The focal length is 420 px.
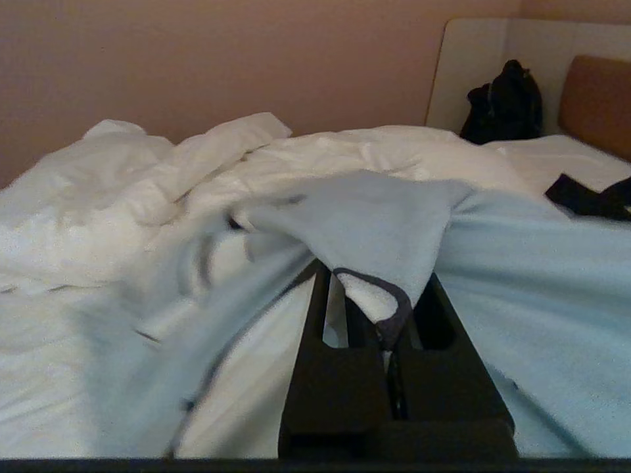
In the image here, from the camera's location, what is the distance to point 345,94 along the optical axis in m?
2.138

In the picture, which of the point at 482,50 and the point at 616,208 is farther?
the point at 482,50

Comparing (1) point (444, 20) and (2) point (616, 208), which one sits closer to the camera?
(2) point (616, 208)

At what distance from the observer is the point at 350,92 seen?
213.5 centimetres

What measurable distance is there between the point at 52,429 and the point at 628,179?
1581 mm

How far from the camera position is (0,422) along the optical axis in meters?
0.758

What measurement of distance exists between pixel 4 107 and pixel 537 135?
2.322 meters

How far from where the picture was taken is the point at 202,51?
6.342 ft

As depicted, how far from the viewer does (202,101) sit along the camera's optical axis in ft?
6.676

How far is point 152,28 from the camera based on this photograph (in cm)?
185.7

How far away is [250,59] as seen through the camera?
78.11 inches

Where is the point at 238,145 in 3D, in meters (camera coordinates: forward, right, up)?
(1.387, -0.246, 0.290)

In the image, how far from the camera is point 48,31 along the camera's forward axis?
5.904ft

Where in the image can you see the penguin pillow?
(574, 309)

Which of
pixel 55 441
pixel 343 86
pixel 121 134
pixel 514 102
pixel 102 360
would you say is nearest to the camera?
pixel 55 441

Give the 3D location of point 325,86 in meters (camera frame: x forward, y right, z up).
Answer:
(2.103, 0.048, 0.735)

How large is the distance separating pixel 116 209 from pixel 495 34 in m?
1.988

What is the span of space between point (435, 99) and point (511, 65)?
0.476 meters
